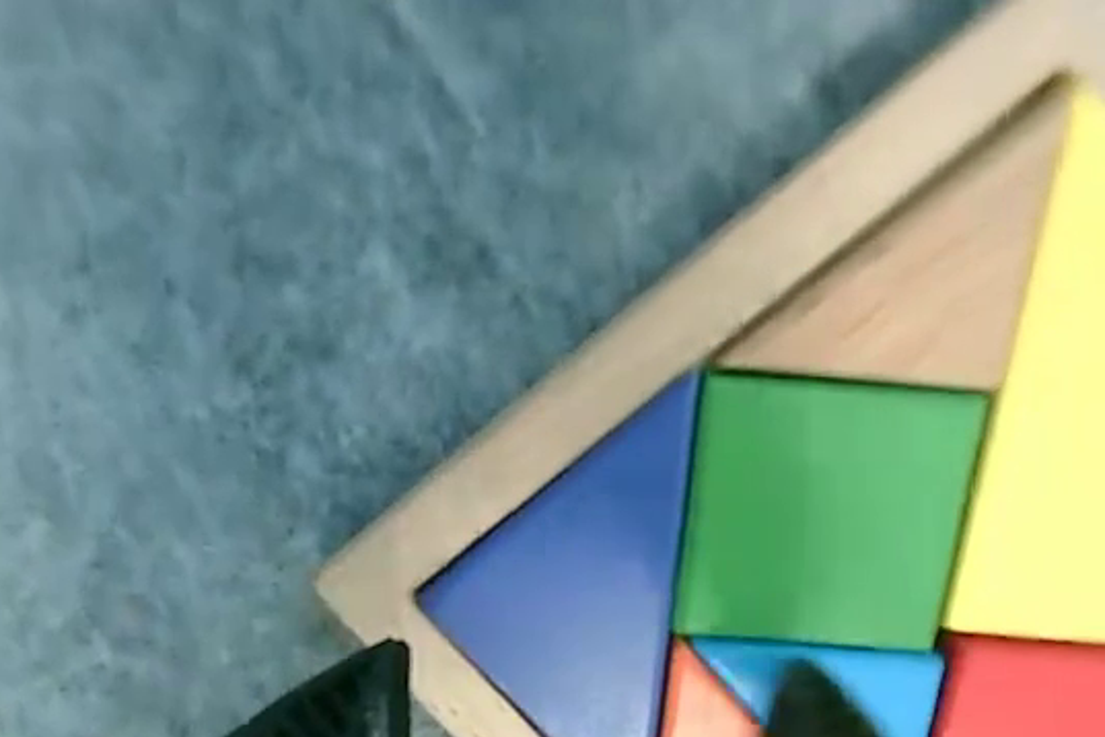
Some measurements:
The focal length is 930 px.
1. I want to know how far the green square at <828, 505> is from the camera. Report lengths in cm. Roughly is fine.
12 cm
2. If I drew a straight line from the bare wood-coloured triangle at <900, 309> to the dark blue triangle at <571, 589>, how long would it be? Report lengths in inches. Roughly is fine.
2 in
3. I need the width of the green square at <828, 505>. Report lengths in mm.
35 mm
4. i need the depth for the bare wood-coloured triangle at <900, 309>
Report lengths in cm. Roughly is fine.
11 cm
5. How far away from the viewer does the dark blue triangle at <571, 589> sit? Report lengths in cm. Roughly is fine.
12 cm
